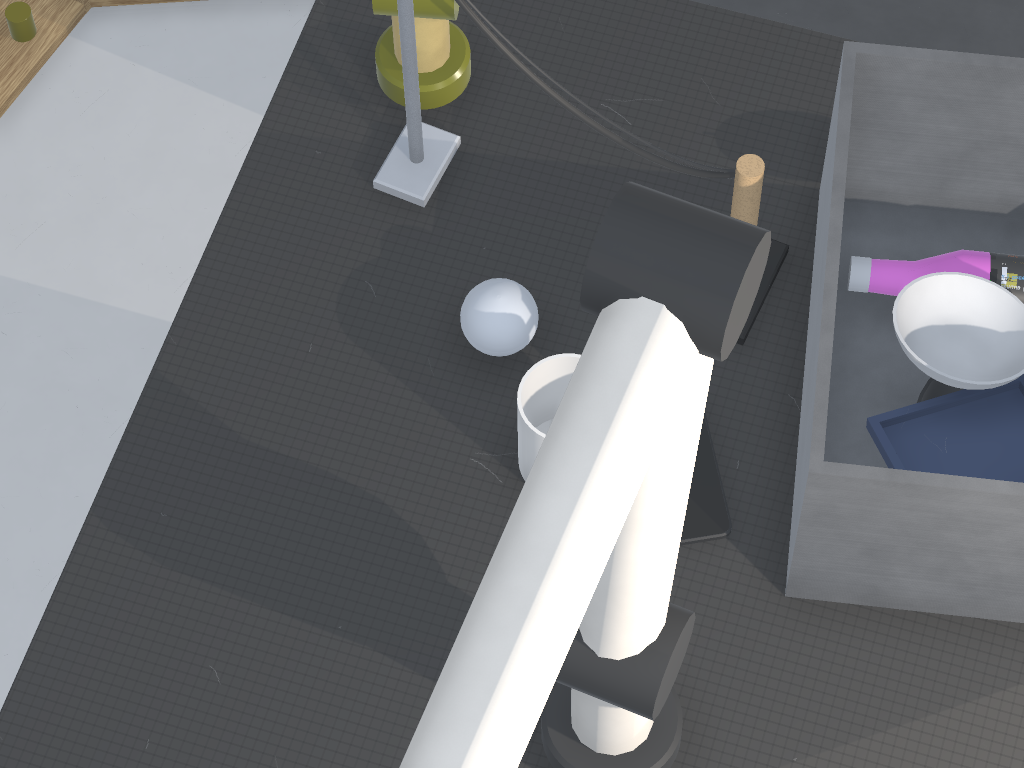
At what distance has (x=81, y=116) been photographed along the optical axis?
343.5 cm

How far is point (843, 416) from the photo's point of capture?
7.272 feet

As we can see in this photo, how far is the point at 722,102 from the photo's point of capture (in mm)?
2381

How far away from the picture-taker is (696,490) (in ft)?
7.145

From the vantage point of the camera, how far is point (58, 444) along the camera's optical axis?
3196 mm

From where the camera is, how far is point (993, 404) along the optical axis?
85.12 inches

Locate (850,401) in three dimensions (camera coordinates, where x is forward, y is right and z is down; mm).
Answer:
(2224, 287, 15)

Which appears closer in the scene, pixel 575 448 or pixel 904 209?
pixel 575 448

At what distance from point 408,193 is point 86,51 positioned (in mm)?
1290

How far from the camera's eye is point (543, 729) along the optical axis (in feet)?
6.725

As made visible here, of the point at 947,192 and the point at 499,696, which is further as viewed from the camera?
the point at 947,192

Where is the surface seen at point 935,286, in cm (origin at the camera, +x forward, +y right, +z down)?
(219.5, 35.5, -8.2)

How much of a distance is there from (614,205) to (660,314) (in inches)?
2.83

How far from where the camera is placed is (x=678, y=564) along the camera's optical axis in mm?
2154

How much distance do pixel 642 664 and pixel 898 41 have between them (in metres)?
1.146

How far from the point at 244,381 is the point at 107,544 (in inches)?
7.36

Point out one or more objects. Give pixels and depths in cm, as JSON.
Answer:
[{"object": "bowl", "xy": [961, 329], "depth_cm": 219.6}]

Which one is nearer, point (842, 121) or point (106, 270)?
point (842, 121)
